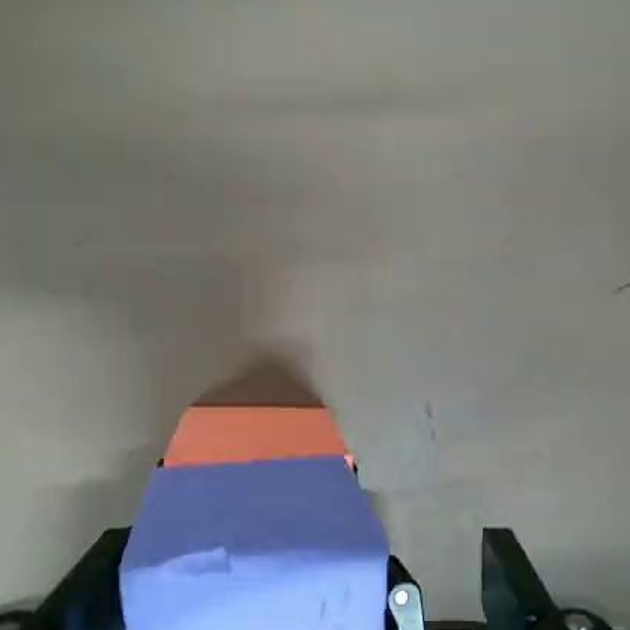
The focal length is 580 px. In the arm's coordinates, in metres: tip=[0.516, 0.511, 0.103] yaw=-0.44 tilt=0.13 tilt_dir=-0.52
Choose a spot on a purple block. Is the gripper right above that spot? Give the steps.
Purple block: pixel (256, 563)
Where the gripper would land: (314, 532)
Error right in the picture ~ -0.014 m
Error up in the picture ~ 0.013 m, ignoring height (the point only appears below the landing spot because of the viewpoint)
Picture right, in the arm's axes = (cos(yaw), sin(yaw)) = (cos(-0.44), sin(-0.44)) = (0.905, -0.426)
Picture up, in the arm's axes = (-sin(yaw), cos(yaw)) = (0.426, 0.905)
Move = error right * picture right + error up * picture up = -0.014 * (0.905, -0.426) + 0.013 * (0.426, 0.905) = (-0.007, 0.018) m
Goal = tip + move = (0.516, 0.511) + (-0.007, 0.018) = (0.509, 0.529) m
Distance to move = sqrt((-0.007)**2 + 0.018**2) = 0.019 m
Lined up (within 0.02 m)? 0.019 < 0.02, so yes
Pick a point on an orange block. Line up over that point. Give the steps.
Orange block: pixel (215, 435)
Where the gripper would land: (314, 532)
Error right in the picture ~ -0.030 m
Error up in the picture ~ 0.014 m
Picture right, in the arm's axes = (cos(yaw), sin(yaw)) = (cos(-0.44), sin(-0.44)) = (0.905, -0.426)
Picture up, in the arm's axes = (-sin(yaw), cos(yaw)) = (0.426, 0.905)
Move = error right * picture right + error up * picture up = -0.030 * (0.905, -0.426) + 0.014 * (0.426, 0.905) = (-0.021, 0.025) m
Goal = tip + move = (0.516, 0.511) + (-0.021, 0.025) = (0.495, 0.536) m
Distance to move = sqrt((-0.021)**2 + 0.025**2) = 0.033 m
Lined up before moving (within 0.02 m)? 0.033 >= 0.02, so no
